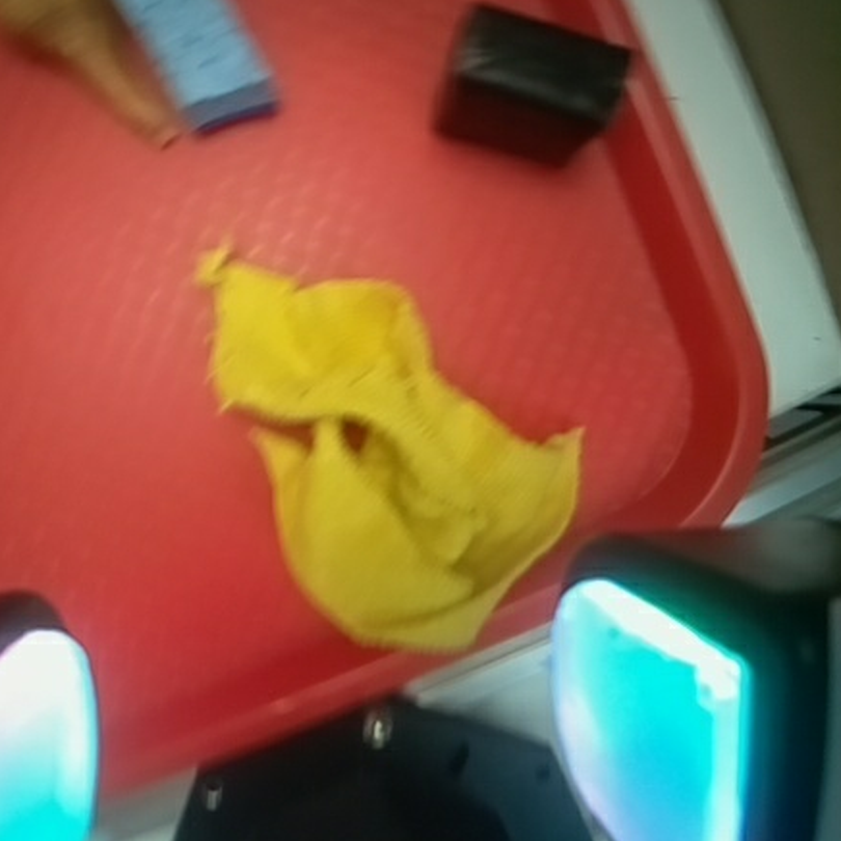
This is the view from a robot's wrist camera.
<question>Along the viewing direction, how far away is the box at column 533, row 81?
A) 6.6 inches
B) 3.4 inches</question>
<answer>A</answer>
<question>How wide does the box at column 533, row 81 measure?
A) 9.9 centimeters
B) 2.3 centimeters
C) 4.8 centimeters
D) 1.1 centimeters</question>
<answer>C</answer>
